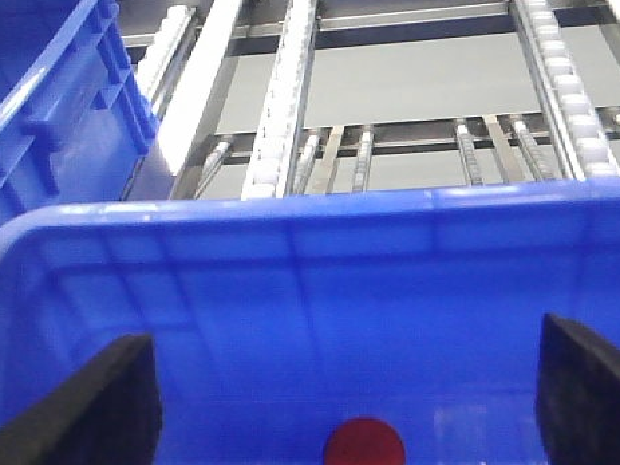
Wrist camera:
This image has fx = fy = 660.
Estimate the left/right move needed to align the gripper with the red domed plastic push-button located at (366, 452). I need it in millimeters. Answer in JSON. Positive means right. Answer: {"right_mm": 11}
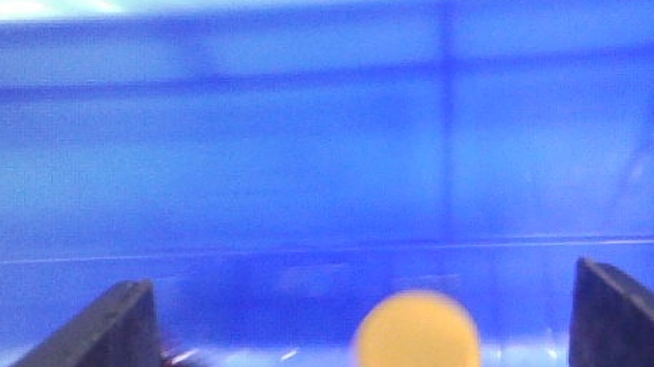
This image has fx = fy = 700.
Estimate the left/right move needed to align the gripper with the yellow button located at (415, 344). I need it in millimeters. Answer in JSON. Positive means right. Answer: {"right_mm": 17}
